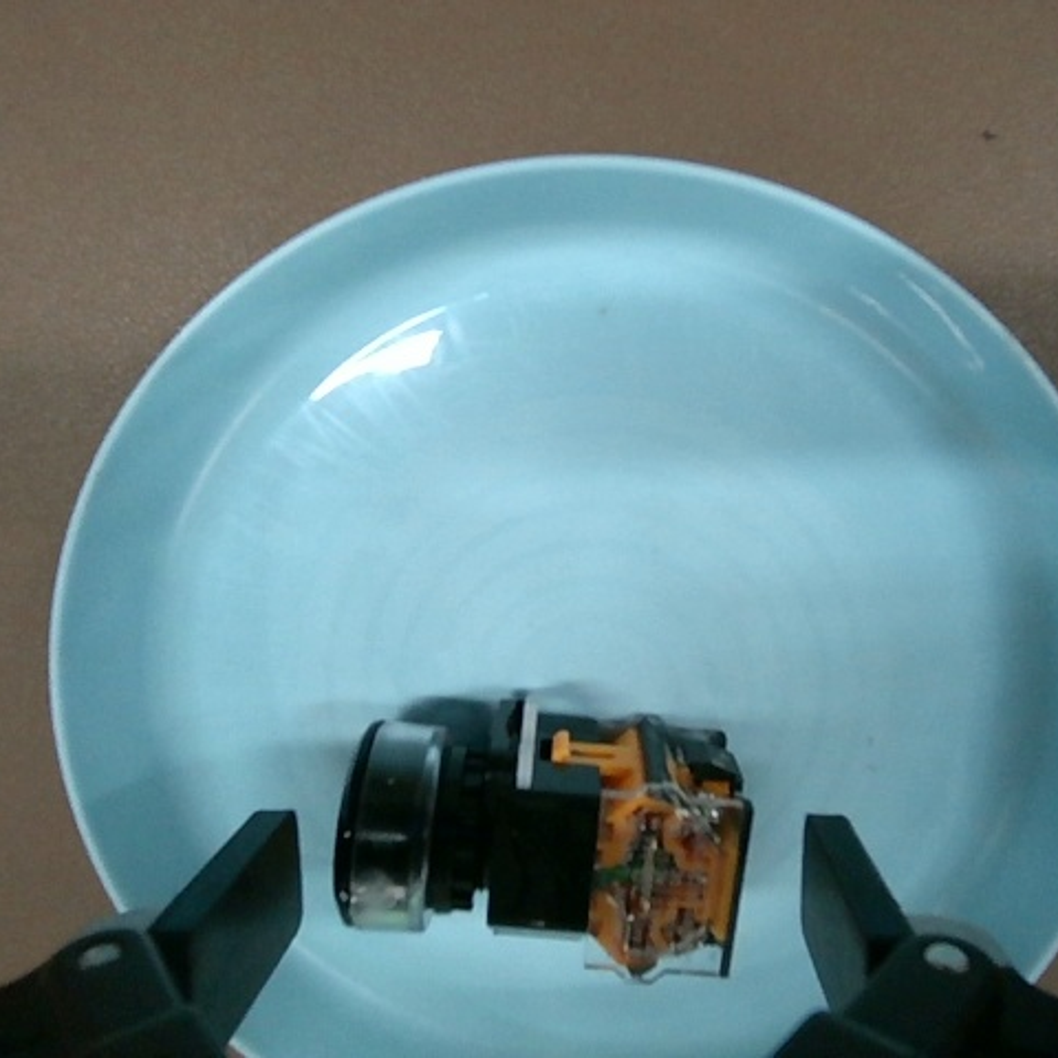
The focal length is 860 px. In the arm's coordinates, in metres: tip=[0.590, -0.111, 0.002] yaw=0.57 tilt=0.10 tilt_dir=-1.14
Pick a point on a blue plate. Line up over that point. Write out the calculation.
Blue plate: pixel (620, 397)
Where the gripper would land: (550, 861)
Offset right in the image ≈ 0.015 m
Offset up in the image ≈ 0.088 m
Image right, in the arm's axes = (cos(yaw), sin(yaw)) = (cos(0.57), sin(0.57)) = (0.842, 0.540)
Image up, in the arm's axes = (-sin(yaw), cos(yaw)) = (-0.540, 0.842)
Move = offset right × image right + offset up × image up = 0.015 × (0.842, 0.540) + 0.088 × (-0.540, 0.842) = (-0.035, 0.082) m
New position = tip + move = (0.590, -0.111) + (-0.035, 0.082) = (0.555, -0.029) m
Length of the move = √((-0.035)² + 0.082²) = 0.089 m
Lined up before the move (within 0.02 m)? 0.089 ≥ 0.02, so no
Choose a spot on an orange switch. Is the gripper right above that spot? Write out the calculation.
Orange switch: pixel (554, 849)
Where the gripper would land: (550, 861)
Offset right in the image ≈ 0.002 m
Offset up in the image ≈ 0.016 m
Image right, in the arm's axes = (cos(yaw), sin(yaw)) = (cos(0.57), sin(0.57)) = (0.842, 0.540)
Image up, in the arm's axes = (-sin(yaw), cos(yaw)) = (-0.540, 0.842)
Move = offset right × image right + offset up × image up = 0.002 × (0.842, 0.540) + 0.016 × (-0.540, 0.842) = (-0.007, 0.015) m
New position = tip + move = (0.590, -0.111) + (-0.007, 0.015) = (0.583, -0.096) m
Length of the move = √((-0.007)² + 0.015²) = 0.017 m
Lined up (within 0.02 m)? 0.017 < 0.02, so yes
